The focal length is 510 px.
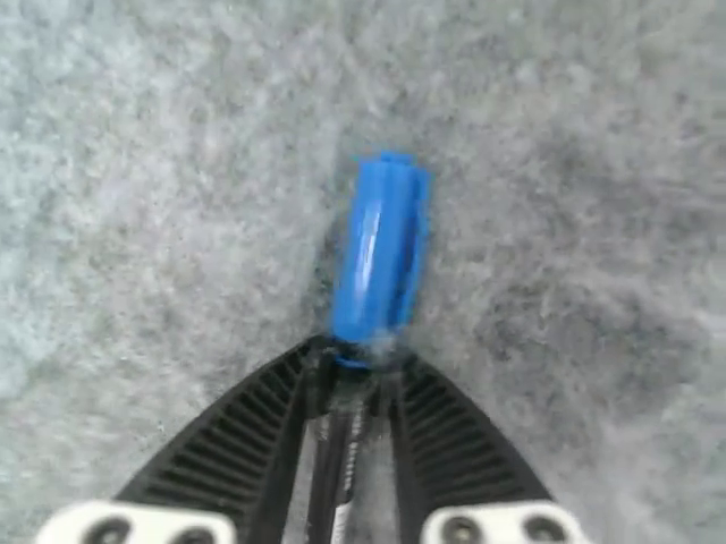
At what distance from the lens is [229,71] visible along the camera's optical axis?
11.5 centimetres

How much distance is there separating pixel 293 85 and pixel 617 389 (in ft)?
0.34

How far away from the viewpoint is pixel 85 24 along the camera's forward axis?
11.4 centimetres

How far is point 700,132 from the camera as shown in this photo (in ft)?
0.37

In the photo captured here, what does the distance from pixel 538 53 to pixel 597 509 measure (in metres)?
0.11

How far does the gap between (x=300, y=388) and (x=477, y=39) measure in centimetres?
8.4

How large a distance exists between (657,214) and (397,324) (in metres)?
0.06

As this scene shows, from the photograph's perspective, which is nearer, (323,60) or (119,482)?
(323,60)

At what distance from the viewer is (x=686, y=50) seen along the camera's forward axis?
11.0 cm

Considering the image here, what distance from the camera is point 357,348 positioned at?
11.3 centimetres

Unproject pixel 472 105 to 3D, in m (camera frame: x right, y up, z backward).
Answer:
(0.022, 0.037, -0.114)

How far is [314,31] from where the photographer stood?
113 mm

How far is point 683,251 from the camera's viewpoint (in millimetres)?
117

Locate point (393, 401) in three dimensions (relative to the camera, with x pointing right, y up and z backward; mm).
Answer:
(4, -28, -109)

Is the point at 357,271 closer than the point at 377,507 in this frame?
Yes

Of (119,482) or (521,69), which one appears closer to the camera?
(521,69)

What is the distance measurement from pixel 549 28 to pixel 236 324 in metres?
0.10

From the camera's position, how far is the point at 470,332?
122 millimetres

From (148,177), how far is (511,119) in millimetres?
84

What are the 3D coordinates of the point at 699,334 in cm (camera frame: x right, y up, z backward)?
(7.6, -1.5, -12.0)

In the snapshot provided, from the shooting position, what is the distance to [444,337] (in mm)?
122
